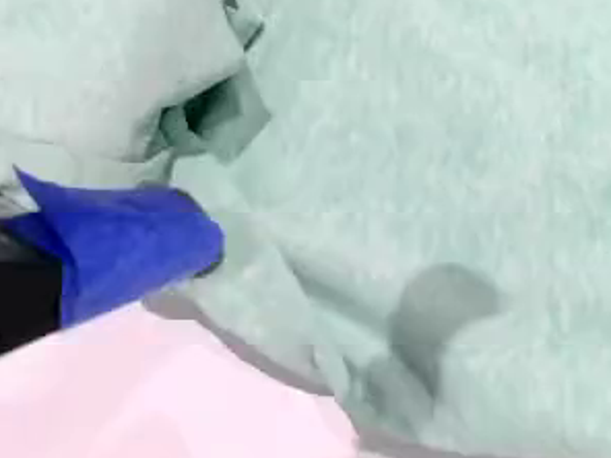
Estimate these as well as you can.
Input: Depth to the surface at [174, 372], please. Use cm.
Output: 18.0 cm
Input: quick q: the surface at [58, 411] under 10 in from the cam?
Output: yep
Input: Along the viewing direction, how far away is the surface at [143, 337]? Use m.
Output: 0.188 m
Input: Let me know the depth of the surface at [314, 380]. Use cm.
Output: 16.0 cm
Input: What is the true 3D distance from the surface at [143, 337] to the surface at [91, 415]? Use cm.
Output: 2.1 cm
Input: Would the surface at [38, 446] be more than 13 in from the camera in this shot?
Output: nope
